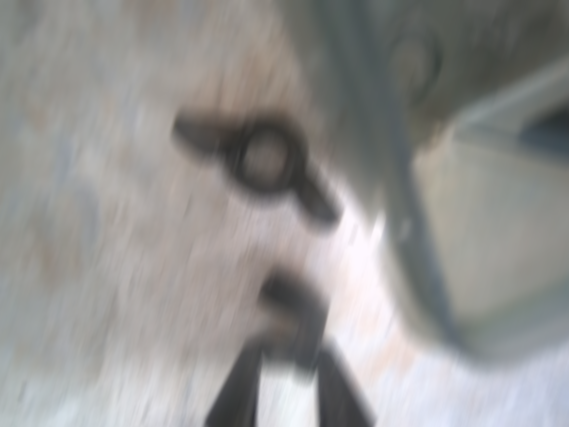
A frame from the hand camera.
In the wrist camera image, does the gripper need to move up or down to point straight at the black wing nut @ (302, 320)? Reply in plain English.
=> In my own camera frame, to point at the black wing nut @ (302, 320) I have to go up.
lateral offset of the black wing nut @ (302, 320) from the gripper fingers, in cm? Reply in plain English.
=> I need to move sideways to line up with the black wing nut @ (302, 320), and the move is 0.7 centimetres to the right.
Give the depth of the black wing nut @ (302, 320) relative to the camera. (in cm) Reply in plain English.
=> The camera is separated from the black wing nut @ (302, 320) by 8.8 centimetres.
